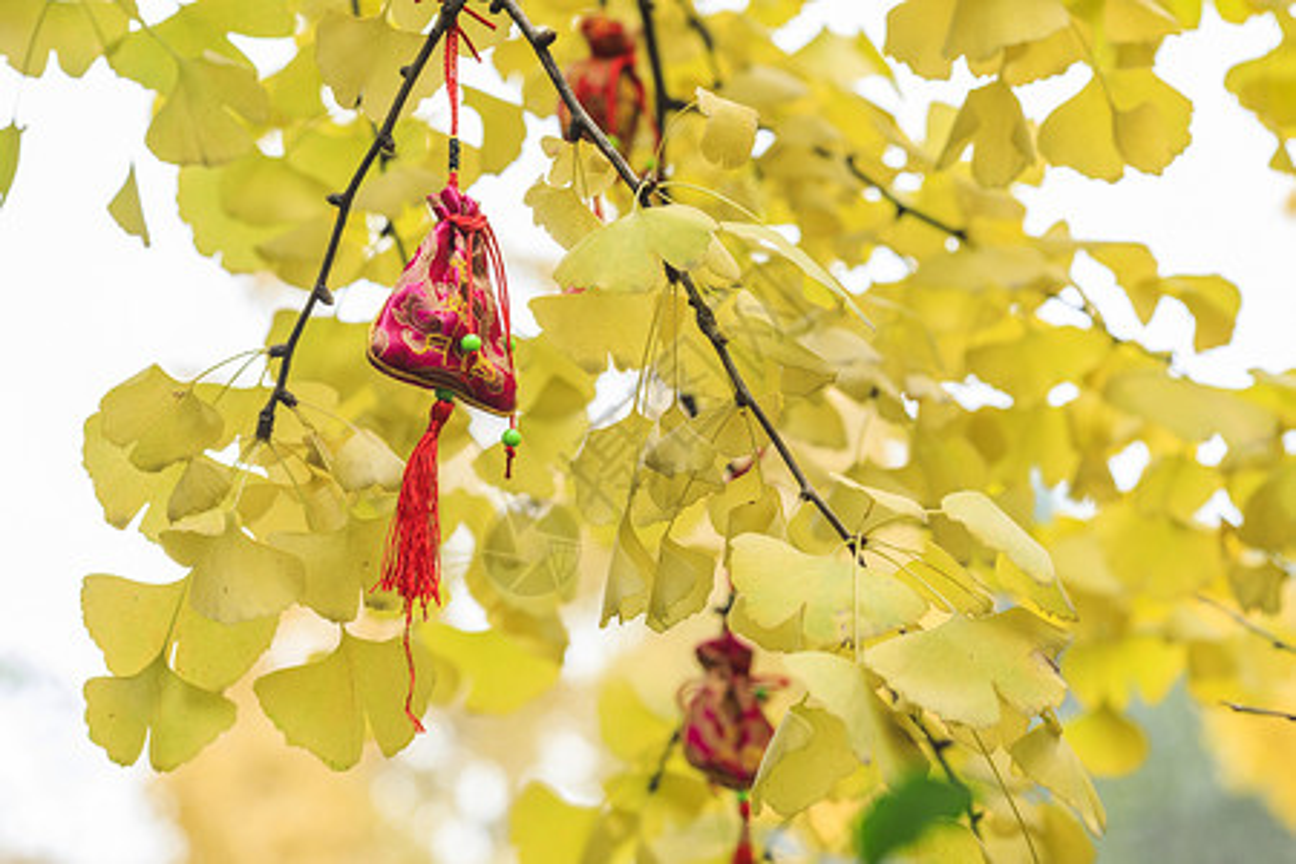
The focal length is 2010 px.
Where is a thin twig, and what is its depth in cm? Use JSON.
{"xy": [756, 407], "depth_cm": 70.9}
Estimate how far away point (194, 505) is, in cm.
73.3
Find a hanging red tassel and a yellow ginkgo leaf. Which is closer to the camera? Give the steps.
Hanging red tassel: at (419, 537), depth: about 75.0 cm
Yellow ginkgo leaf: at (816, 591), depth: about 66.3 cm
Comparison: 66.3 < 75.0
Answer: yellow ginkgo leaf
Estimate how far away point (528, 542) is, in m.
0.949
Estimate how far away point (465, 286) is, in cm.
75.8
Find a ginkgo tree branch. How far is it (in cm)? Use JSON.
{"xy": [894, 197], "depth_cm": 102.9}
